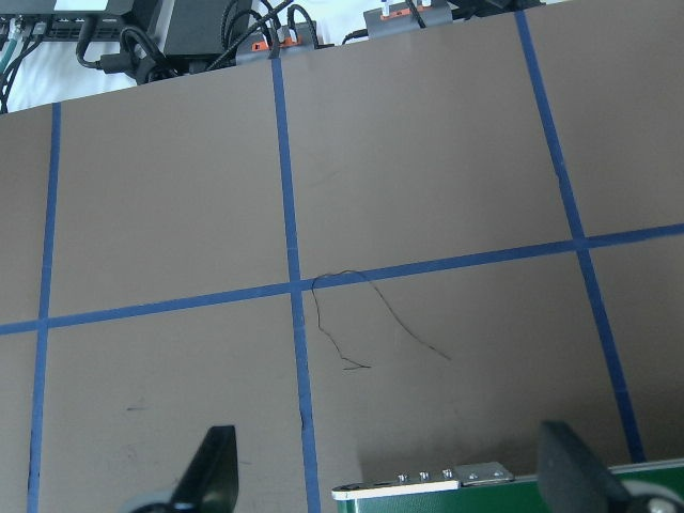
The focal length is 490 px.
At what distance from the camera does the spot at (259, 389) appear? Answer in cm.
The camera is 41 cm from the spot at (259, 389).

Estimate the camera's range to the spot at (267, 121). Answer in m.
0.48 m or so.

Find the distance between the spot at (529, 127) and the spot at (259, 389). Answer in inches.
My estimate is 13 in.

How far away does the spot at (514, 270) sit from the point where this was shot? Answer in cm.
Roughly 41 cm.

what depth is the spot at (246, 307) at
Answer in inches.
Around 17 in.

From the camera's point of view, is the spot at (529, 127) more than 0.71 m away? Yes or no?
No.

